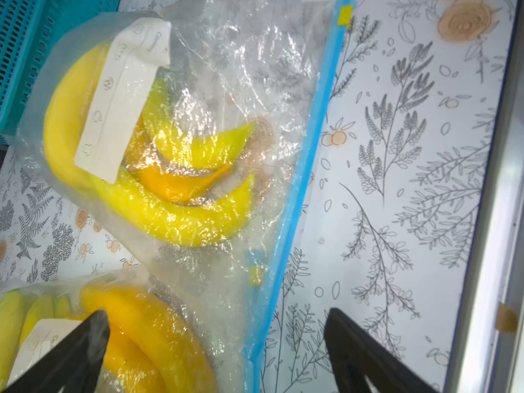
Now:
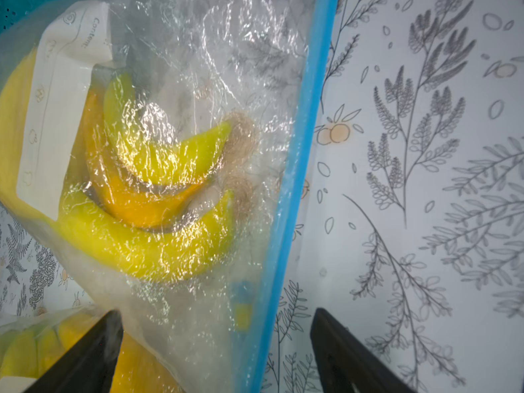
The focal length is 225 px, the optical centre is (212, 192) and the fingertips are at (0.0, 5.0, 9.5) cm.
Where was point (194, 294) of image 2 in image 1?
[216, 257]
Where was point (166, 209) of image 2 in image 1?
[196, 187]
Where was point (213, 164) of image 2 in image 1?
[239, 155]
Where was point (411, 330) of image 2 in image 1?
[384, 281]
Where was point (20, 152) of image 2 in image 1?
[82, 128]
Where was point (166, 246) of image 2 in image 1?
[196, 216]
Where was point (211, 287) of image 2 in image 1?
[231, 252]
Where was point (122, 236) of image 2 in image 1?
[162, 204]
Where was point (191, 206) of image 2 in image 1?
[215, 189]
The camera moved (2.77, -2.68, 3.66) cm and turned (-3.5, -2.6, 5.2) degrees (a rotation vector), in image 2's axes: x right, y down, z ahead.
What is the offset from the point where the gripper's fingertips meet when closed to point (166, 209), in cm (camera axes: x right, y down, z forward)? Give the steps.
Same point in image 1: (196, 187)
Lens distortion: small
With the camera's turn undone = (196, 187) rotated by (3.5, 2.6, -5.2) degrees = (205, 174)
Parallax in x = 205 − 166 = 39 px
Pixels from centre = 205 − 212 = -7 px
Depth = (focal length × move right − pixels from centre × move ahead) / parallax = (225 × 2.77 − (-7) × 3.66) / 39 = (623.25 − (-25.62)) / 39 = 648.87 / 39 = 16.6 cm
Right of the camera = (x − centre x) × depth / focal length = (166 − 212) × 16.6 / 225 = -3.4 cm
Down from the camera = (y − centre y) × depth / focal length = (209 − 192) × 16.6 / 225 = 1.3 cm
Offset = (right, down, depth) − fingertips = (-3.4, 1.3, 16.6) − (0.0, 5.0, 9.5) = (-3.4, -3.7, 7.1) cm
Between the fingers? no
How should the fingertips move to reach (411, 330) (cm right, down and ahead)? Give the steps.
Same point in image 1: (384, 281)
Lens distortion: small
With the camera's turn undone = (384, 281) rotated by (3.5, 2.6, -5.2) degrees = (404, 252)
Parallax in y = 252 − 330 = -78 px
Pixels from centre = 252 − 192 = 60 px
Depth = (focal length × move down − pixels from centre × move ahead) / parallax = (225 × (-2.68) − 60 × 3.66) / (-78) = (-603 − 219.6) / (-78) = -822.6 / (-78) = 10.5 cm
Right of the camera ≈ 9.3 cm
Down from the camera ≈ 6.0 cm
Offset = (right, down, depth) − fingertips = (9.3, 6.0, 10.5) − (0.0, 5.0, 9.5) = (9.3, 1.0, 1.0) cm
Between the fingers? no
